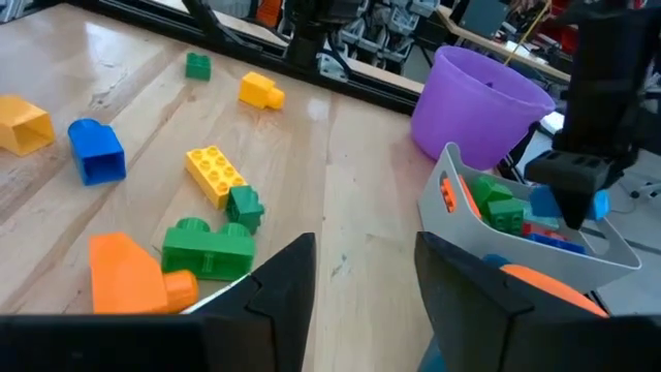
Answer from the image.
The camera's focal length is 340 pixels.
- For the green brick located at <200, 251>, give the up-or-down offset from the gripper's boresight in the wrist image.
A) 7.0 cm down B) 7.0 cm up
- A) 7.0 cm down
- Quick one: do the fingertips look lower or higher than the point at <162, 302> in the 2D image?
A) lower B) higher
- B) higher
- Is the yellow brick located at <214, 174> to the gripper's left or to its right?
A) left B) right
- A) left
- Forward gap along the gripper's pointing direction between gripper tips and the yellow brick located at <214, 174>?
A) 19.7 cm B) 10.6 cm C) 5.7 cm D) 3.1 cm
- A) 19.7 cm
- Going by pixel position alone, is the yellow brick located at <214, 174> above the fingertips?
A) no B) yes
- B) yes
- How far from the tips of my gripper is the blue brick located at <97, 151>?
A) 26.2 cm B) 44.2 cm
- A) 26.2 cm
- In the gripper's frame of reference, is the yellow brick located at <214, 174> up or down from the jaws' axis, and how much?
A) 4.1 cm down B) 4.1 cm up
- A) 4.1 cm down
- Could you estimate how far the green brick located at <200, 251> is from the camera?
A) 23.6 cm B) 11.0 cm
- A) 23.6 cm
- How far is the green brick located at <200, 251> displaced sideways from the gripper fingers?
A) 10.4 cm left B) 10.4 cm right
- A) 10.4 cm left
